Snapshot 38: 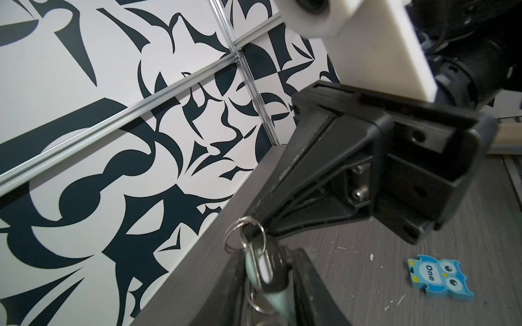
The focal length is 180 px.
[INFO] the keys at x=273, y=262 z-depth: 82 mm
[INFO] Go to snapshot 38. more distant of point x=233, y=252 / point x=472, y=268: point x=472, y=268
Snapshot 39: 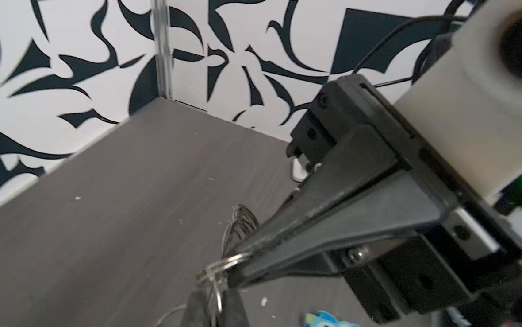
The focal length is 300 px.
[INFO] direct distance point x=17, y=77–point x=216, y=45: 465 mm
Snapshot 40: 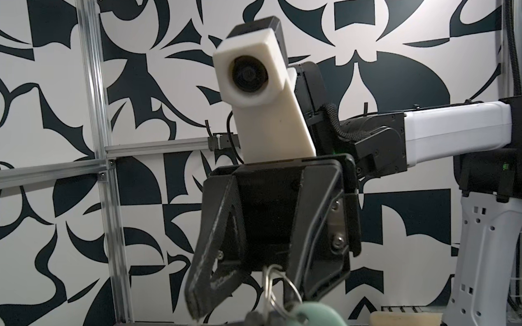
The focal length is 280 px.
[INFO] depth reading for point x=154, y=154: 766 mm
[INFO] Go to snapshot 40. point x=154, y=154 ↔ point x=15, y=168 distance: 296 mm
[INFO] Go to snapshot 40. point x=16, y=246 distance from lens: 540 mm
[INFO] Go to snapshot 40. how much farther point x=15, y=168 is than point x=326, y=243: 384 mm
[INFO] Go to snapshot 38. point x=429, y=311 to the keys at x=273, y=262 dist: 353 mm
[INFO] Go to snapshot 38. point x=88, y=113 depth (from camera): 440 mm
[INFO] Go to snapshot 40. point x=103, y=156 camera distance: 757 mm
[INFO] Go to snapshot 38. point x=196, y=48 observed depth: 645 mm
